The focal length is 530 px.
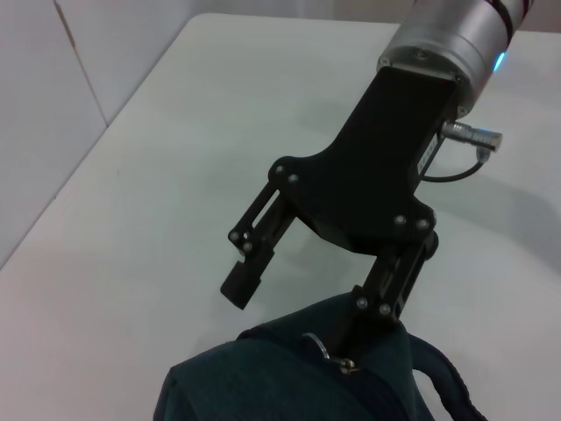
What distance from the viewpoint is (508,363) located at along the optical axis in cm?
38.4

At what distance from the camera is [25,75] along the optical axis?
1.575 feet

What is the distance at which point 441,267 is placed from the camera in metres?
0.444

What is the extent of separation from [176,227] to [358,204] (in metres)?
0.298

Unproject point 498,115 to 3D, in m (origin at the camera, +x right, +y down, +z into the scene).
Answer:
(0.234, -0.103, 0.564)

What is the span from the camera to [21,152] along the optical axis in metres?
0.489

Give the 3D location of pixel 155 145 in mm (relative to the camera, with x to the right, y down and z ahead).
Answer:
(-130, -74, 583)

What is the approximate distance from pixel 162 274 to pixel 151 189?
0.357 ft

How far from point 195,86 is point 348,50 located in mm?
196

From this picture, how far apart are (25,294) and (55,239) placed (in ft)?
0.200

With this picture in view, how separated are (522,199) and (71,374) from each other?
40.8 centimetres

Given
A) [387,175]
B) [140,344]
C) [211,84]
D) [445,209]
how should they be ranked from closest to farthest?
[387,175], [140,344], [445,209], [211,84]

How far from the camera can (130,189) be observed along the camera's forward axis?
54.2cm

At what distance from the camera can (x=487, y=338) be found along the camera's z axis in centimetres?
39.8

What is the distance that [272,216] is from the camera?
0.259 metres

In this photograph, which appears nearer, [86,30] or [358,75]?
[86,30]

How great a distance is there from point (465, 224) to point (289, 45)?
0.350 metres

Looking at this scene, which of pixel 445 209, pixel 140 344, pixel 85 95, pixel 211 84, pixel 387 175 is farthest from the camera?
pixel 211 84

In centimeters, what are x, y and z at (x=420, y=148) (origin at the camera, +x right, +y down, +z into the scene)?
(6.6, -2.9, 24.3)

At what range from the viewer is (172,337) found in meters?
0.424

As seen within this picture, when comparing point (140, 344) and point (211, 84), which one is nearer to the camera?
point (140, 344)

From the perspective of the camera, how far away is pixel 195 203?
52.1 centimetres

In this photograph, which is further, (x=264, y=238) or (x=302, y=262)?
(x=302, y=262)
